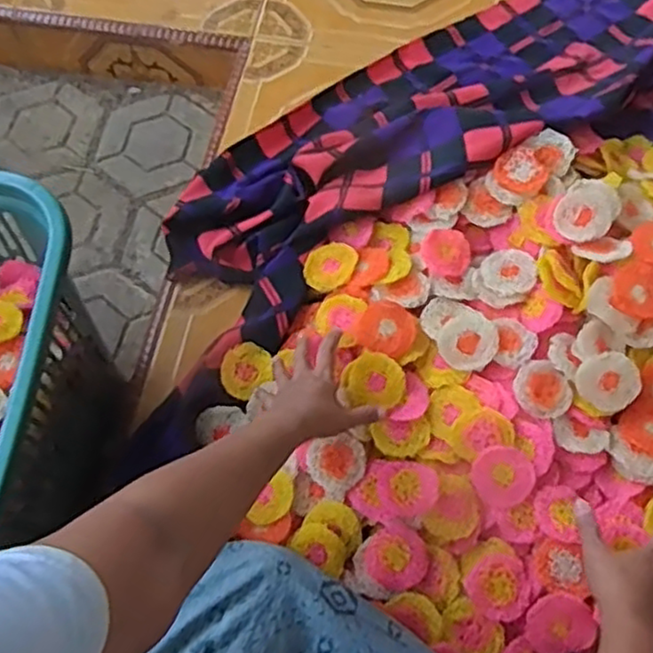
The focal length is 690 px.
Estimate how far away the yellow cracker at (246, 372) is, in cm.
82.2
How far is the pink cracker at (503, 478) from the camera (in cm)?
73.3
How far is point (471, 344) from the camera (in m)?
0.784
